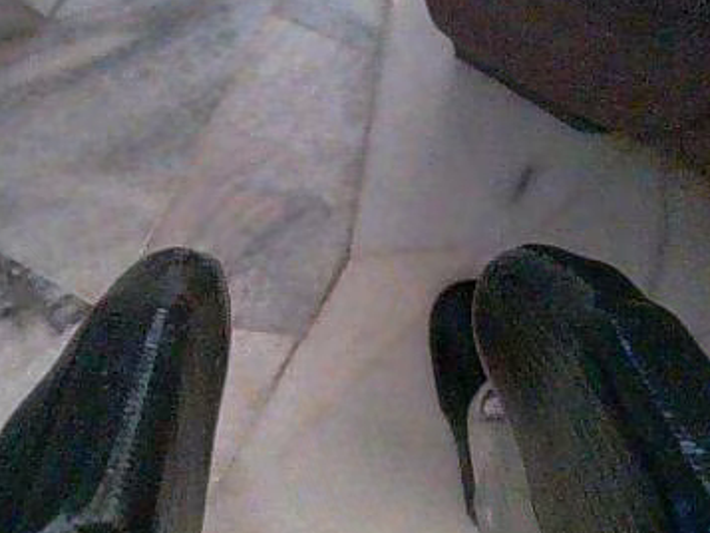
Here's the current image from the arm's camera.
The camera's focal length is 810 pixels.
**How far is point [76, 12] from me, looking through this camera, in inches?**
Its depth is about 25 in.

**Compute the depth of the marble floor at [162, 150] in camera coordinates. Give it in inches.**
25 in from the camera.

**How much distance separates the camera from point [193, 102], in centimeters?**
I'd say 64 cm.

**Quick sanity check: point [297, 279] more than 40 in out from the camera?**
No

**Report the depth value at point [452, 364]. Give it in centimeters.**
It's about 63 cm away.

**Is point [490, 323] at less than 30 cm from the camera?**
Yes

